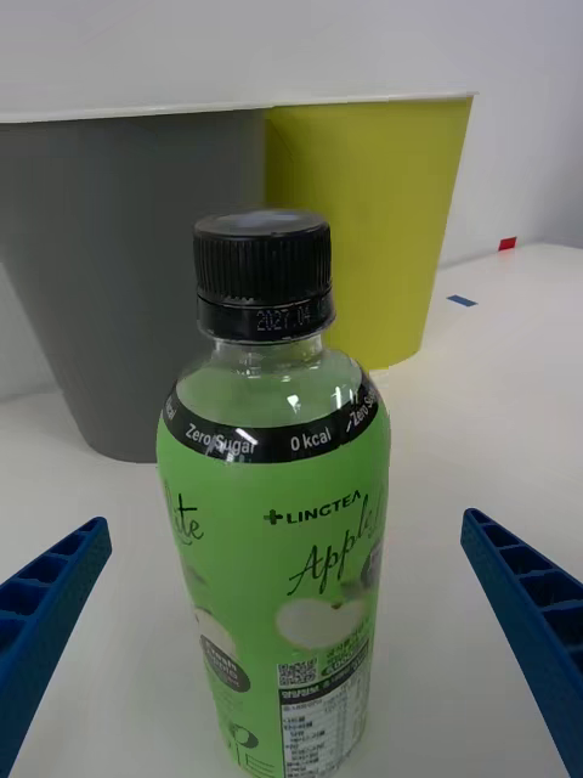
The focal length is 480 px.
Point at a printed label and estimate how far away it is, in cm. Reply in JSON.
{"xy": [292, 584], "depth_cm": 11.7}
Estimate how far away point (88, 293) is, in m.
0.277
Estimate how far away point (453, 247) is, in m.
0.710
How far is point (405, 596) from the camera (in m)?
0.252
